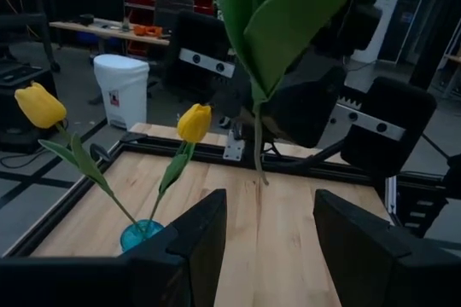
### If this photo were flipped horizontally, which side would the leaf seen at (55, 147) be on, right or left?
right

### To keep clear of the leaf, which way should the gripper head, right or left, from the camera's view?
right

